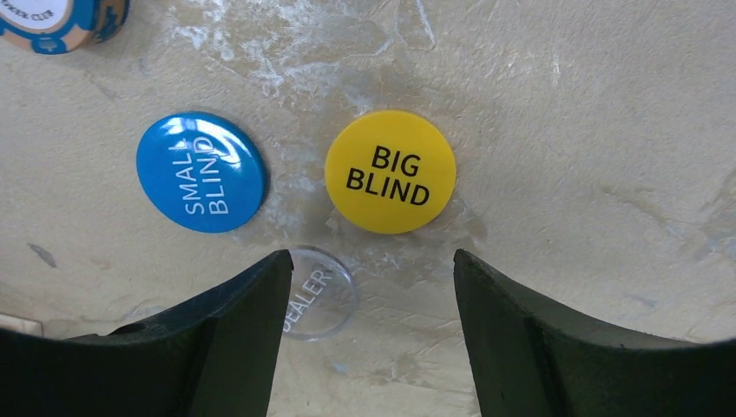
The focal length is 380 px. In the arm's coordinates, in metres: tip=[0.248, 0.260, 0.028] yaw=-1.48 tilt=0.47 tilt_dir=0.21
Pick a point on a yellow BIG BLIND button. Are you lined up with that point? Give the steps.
Yellow BIG BLIND button: at (390, 165)
Spot straight below the gripper: (373, 257)
Offset right in the picture ~ 0.007 m
Offset up in the picture ~ 0.044 m
Picture right, in the arm's axes = (cos(yaw), sin(yaw)) = (cos(-1.48), sin(-1.48)) = (0.091, -0.996)
Picture up, in the arm's axes = (-sin(yaw), cos(yaw)) = (0.996, 0.091)
Move = offset right * picture right + offset up * picture up = 0.007 * (0.091, -0.996) + 0.044 * (0.996, 0.091) = (0.044, -0.003) m
Target = tip + move = (0.248, 0.260) + (0.044, -0.003) = (0.292, 0.257) m
Distance to move = sqrt(0.044**2 + (-0.003)**2) = 0.044 m
Lined up (within 0.02 m)? 0.044 >= 0.02, so no
